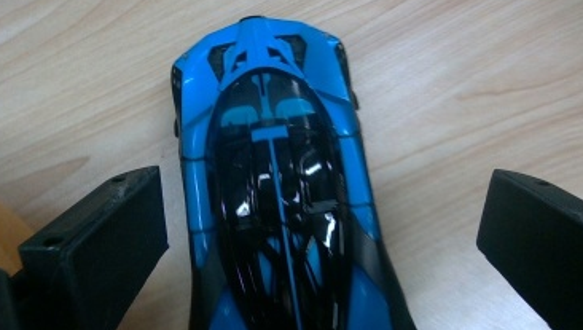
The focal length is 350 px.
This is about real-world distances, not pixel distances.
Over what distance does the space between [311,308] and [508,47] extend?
145mm

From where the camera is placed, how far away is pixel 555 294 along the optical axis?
0.233 ft

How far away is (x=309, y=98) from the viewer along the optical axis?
0.12 meters

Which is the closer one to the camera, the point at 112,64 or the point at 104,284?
the point at 104,284

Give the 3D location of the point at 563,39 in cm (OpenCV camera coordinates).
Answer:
(12.3, -5.7, 15.7)

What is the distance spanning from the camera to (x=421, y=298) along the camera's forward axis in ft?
0.41

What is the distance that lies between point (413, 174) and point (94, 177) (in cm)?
13.1

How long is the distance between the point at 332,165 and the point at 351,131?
0.54 inches

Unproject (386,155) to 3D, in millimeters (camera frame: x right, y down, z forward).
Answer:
(39, -4, 143)

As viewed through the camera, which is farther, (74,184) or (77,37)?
(77,37)

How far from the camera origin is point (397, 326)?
0.10m

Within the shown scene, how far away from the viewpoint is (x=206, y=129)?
114 mm

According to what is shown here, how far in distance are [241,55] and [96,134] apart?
0.08 metres

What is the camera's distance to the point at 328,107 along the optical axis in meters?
0.12

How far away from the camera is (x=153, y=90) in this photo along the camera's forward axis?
154 millimetres

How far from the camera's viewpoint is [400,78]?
6.02 inches

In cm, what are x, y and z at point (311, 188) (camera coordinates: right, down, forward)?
(0.6, 0.7, 10.6)

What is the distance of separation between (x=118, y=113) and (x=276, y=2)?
0.09 meters

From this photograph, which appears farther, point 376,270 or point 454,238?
point 454,238

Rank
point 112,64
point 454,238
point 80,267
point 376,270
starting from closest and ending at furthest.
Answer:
point 80,267 < point 376,270 < point 454,238 < point 112,64

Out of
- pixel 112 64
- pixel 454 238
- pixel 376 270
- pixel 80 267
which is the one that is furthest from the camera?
pixel 112 64

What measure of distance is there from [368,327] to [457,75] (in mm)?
114

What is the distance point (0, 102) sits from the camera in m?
0.15
